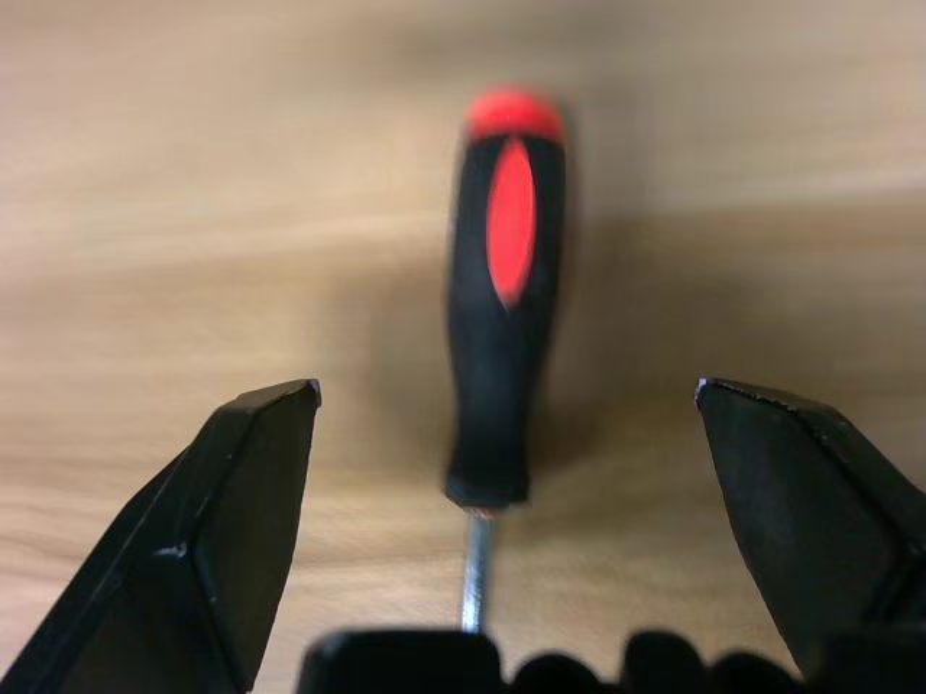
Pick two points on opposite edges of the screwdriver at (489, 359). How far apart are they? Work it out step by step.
True size: about 1.9 cm
Opposite edges: (451, 356), (541, 365)
Size in the image = sqrt((541 - 451)^2 + (365 - 356)^2) = 90 px
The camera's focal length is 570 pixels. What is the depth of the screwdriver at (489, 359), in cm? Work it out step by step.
Distance = focal length * true size / size in the image = 570 * 1.9 / 90 = 12.0 cm
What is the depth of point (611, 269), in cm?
13.5
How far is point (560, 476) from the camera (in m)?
0.126
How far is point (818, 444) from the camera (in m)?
0.071
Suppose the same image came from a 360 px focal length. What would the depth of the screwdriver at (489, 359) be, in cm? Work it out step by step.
Distance = focal length * true size / size in the image = 360 * 1.9 / 90 = 7.6 cm
